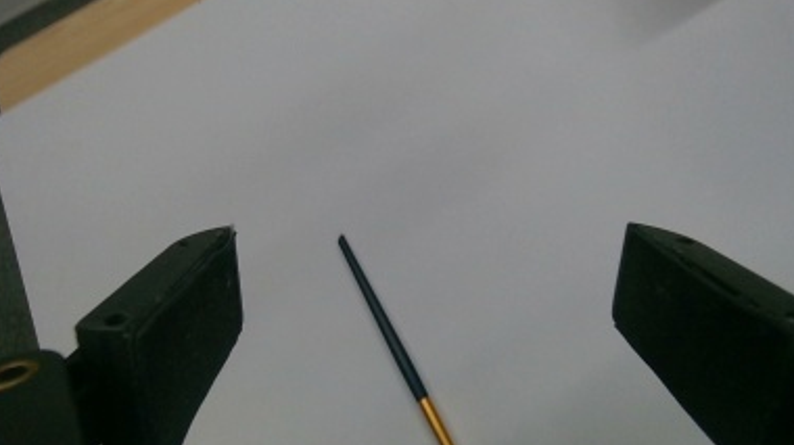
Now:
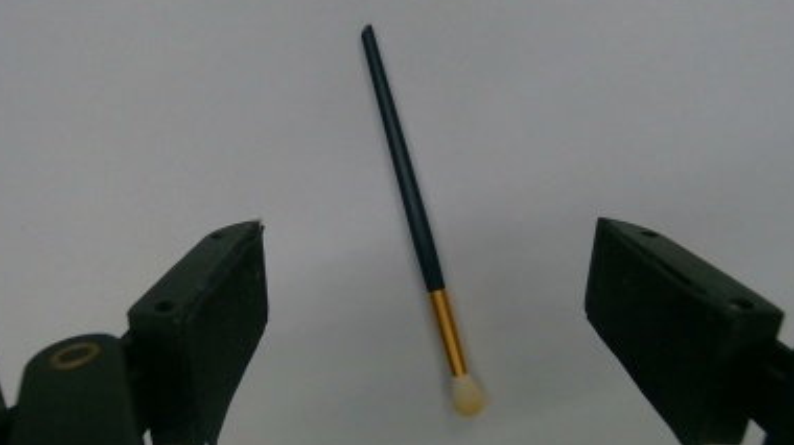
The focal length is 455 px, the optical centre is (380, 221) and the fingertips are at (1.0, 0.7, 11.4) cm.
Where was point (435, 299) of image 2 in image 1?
[423, 406]
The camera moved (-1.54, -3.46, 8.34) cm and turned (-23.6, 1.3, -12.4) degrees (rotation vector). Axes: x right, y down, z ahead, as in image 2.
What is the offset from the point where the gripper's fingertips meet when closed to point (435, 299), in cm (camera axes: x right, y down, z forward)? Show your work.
Match in image 1: (423, 406)
Lens distortion: small
With the camera's turn undone = (423, 406) rotated by (23.6, -1.3, 12.4) degrees = (392, 214)
Parallax in y = 214 − 299 = -85 px
Pixels from centre = 214 − 221 = -7 px
Depth = (focal length × move down − pixels from centre × move ahead) / parallax = (455 × (-3.46) − (-7) × 8.34) / (-85) = (-1574.3 − (-58.38)) / (-85) = -1515.92 / (-85) = 17.8 cm
Right of the camera = (x − centre x) × depth / focal length = (435 − 380) × 17.8 / 455 = 2.2 cm
Down from the camera = (y − centre y) × depth / focal length = (299 − 221) × 17.8 / 455 = 3.1 cm
Offset = (right, down, depth) − fingertips = (2.2, 3.1, 17.8) − (1.0, 0.7, 11.4) = (1.2, 2.4, 6.4) cm
Is that point where the fingertips would close? no
